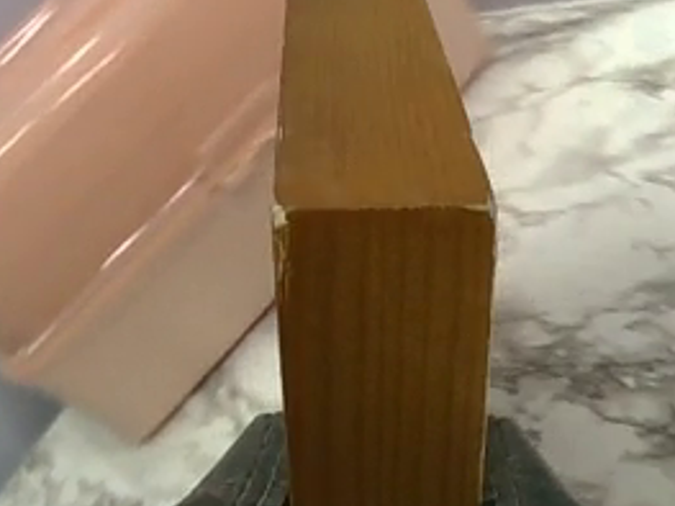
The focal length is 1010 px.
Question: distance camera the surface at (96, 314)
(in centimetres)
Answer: The surface at (96, 314) sits about 64.6 centimetres away.

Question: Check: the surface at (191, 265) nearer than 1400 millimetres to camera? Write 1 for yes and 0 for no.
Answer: 1

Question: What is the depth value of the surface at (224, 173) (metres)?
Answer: Maybe 0.660 metres.

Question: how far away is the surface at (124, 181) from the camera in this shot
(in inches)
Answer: Looks like 25.3 inches.

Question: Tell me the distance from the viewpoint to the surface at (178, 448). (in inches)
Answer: The depth is 27.0 inches.

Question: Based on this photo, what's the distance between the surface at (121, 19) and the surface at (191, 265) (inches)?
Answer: About 6.3 inches.

